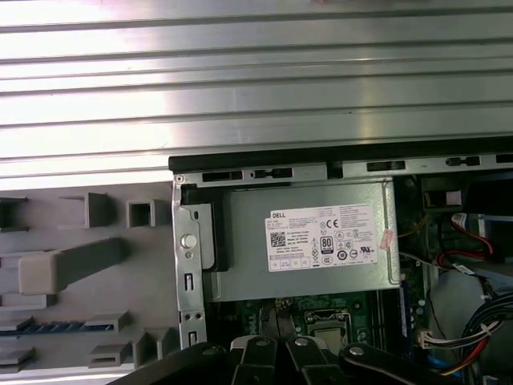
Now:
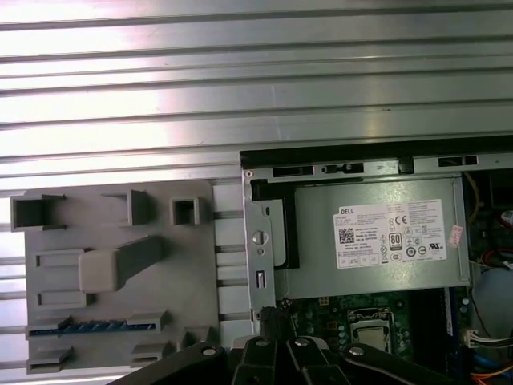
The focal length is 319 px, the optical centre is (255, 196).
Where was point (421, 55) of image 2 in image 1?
[381, 59]
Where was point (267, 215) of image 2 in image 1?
[195, 219]
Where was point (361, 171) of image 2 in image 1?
[290, 175]
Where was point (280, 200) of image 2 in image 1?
[208, 205]
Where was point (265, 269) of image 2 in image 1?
[193, 272]
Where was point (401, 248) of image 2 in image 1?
[332, 251]
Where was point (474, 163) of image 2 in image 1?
[403, 167]
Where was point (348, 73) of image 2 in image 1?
[308, 76]
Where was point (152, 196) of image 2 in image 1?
[113, 199]
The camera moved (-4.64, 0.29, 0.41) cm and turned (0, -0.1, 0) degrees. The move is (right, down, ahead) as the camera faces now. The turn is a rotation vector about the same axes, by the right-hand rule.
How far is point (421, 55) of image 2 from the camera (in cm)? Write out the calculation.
Same point in image 1: (381, 59)
Lens distortion: small
Corrected for the turn = (381, 59) rotated by (0, 0.1, 0) degrees = (382, 59)
Disparity in x = 382 - 421 = -39 px
Pixels from centre = 382 - 255 = 127 px
Depth = (focal length * move right - pixels from centre * move ahead) / disparity = (319 * (-4.64) - 127 * 0.41) / (-39) = (-1480.16 - 52.07) / (-39) = -1532.23 / (-39) = 39.3 cm
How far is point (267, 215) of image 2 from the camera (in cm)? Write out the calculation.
Same point in image 1: (195, 219)
Lens distortion: small
Corrected for the turn = (195, 219) rotated by (0, 0.1, 0) degrees = (196, 219)
Disparity in x = 196 - 267 = -71 px
Pixels from centre = 196 - 255 = -59 px
Depth = (focal length * move right - pixels from centre * move ahead) / disparity = (319 * (-4.64) - (-59) * 0.41) / (-71) = (-1480.16 - (-24.19)) / (-71) = -1455.97 / (-71) = 20.5 cm
